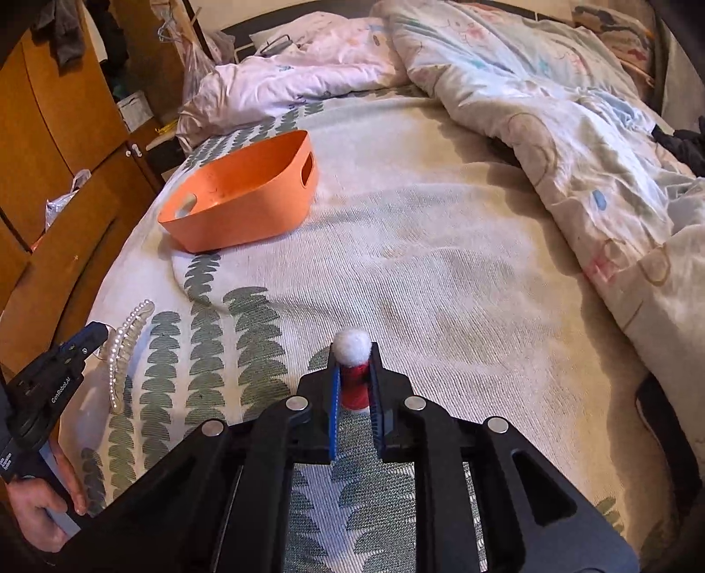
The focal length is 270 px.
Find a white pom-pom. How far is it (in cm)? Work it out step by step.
Position in the image: (351, 343)
Edges: (332, 347), (371, 347)
Apparent size = 371 - 332 = 39 px
Physical size ≈ 1.6 cm
Distance = focal length · physical size / apparent size = 270 · 1.6 / 39 = 11.1 cm
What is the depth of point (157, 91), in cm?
101.0
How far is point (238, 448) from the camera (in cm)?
6.4
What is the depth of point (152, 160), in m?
1.10
